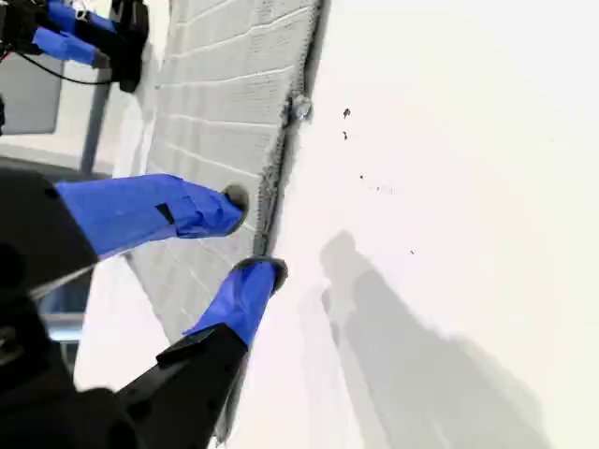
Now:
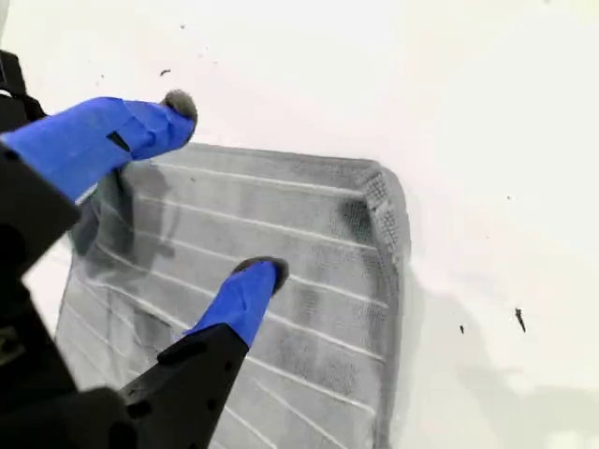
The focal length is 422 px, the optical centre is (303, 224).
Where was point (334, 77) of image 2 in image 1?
out of view
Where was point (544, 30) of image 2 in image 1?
out of view
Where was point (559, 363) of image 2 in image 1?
out of view
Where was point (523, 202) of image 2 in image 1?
out of view
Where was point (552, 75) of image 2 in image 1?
out of view
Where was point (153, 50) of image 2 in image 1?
out of view
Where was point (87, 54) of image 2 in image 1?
out of view
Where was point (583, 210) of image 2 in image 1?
out of view
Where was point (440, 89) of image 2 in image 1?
out of view
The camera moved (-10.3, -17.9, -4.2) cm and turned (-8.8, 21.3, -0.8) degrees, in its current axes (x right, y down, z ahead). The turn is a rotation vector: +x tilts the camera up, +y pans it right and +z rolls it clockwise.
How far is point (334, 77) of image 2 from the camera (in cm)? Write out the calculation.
Same point in image 1: out of view, so can't triangulate
Estimated depth ~ 20.4 cm
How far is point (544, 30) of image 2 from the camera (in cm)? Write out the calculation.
Same point in image 1: out of view, so can't triangulate
Estimated depth ~ 14.9 cm
